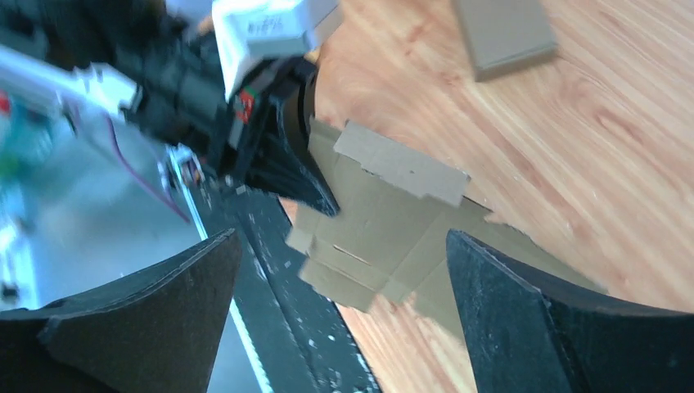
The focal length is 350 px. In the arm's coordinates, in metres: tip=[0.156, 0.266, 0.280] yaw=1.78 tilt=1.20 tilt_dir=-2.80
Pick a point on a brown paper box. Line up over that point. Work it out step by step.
Brown paper box: pixel (374, 249)
Where the gripper would land: (403, 269)
Gap right in the picture ≈ -0.022 m
Gap up in the picture ≈ 0.017 m
Picture right, in the arm's axes = (cos(yaw), sin(yaw)) = (cos(1.78), sin(1.78)) = (-0.208, 0.978)
Picture up, in the arm's axes = (-sin(yaw), cos(yaw)) = (-0.978, -0.208)
Move = gap right * picture right + gap up * picture up = -0.022 * (-0.208, 0.978) + 0.017 * (-0.978, -0.208) = (-0.012, -0.025) m
Target = tip + move = (0.156, 0.266) + (-0.012, -0.025) = (0.144, 0.241) m
Distance to move = sqrt((-0.012)^2 + (-0.025)^2) = 0.028 m
Already lined up (within 0.02 m)? 0.028 >= 0.02, so no
